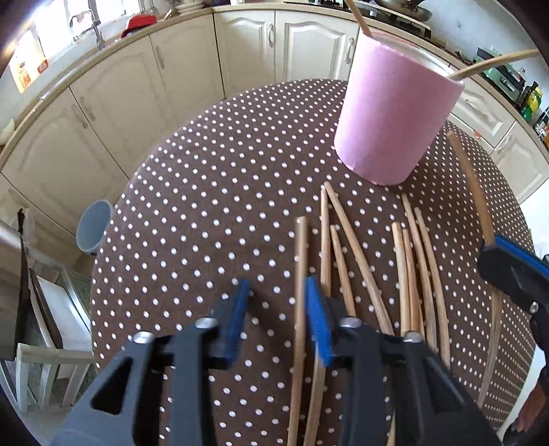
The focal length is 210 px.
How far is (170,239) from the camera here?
0.158 m

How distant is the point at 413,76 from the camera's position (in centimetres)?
7.8

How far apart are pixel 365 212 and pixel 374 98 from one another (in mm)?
96

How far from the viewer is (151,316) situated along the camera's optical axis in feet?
0.432

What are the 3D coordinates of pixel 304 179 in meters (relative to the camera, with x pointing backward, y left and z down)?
(-0.185, -0.025, -0.045)

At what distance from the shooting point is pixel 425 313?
132mm

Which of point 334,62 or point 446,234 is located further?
point 334,62

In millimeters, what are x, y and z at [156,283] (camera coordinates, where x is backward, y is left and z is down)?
(-143, 94, 42)

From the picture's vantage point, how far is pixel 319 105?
23.9cm

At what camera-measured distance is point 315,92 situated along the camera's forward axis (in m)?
0.255

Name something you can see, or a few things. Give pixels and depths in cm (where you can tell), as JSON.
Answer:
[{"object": "pink cup", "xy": [395, 117], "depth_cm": 11.0}, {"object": "white chair", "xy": [45, 360]}, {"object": "brown polka-dot table", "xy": [223, 206], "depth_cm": 17.2}, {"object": "grey bin", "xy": [93, 226]}]

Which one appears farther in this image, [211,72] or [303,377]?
[211,72]

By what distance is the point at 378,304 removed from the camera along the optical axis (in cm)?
13.6

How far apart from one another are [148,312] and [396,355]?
0.534ft

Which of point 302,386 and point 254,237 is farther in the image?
point 254,237

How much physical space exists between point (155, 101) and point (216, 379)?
4.447 feet

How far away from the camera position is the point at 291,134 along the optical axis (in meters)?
0.211

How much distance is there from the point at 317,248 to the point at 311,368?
89mm
